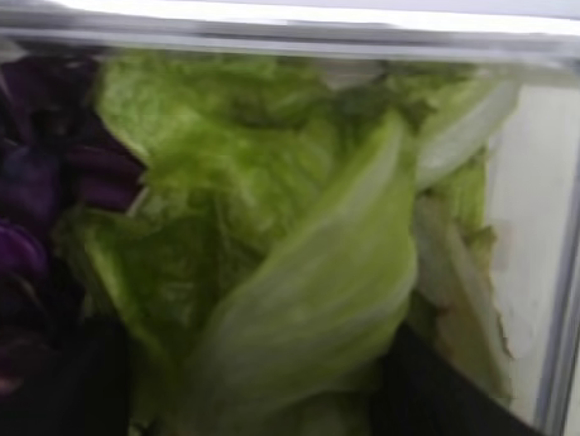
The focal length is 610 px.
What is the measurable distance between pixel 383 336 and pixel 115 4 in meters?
0.099

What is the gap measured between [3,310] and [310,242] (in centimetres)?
6.9

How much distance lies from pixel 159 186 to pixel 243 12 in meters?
0.053

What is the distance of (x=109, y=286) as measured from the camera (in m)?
0.109

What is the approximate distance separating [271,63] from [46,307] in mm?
66

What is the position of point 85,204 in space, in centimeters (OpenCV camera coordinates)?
(-4.6, -0.3, 13.8)

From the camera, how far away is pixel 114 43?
0.343 ft

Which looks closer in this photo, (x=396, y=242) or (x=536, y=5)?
(x=396, y=242)

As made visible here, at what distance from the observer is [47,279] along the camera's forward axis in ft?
0.407

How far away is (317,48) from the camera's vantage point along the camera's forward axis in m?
0.096

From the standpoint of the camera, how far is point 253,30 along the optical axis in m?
0.096

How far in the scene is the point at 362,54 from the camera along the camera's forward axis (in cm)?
9.7

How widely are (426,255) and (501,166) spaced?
0.036 m

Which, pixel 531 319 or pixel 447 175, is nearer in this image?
pixel 447 175

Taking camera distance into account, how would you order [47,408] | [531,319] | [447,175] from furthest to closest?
[531,319] → [447,175] → [47,408]

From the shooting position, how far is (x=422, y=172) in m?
0.118

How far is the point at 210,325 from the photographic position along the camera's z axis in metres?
0.097

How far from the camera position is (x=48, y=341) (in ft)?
0.418

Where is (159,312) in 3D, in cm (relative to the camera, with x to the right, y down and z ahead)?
(-2.3, 1.7, 10.8)

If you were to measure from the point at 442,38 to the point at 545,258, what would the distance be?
0.077m

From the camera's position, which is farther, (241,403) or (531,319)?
(531,319)

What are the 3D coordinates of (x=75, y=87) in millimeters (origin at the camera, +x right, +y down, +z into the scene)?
(-47, -28, 131)

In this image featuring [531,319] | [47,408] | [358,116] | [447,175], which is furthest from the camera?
[531,319]
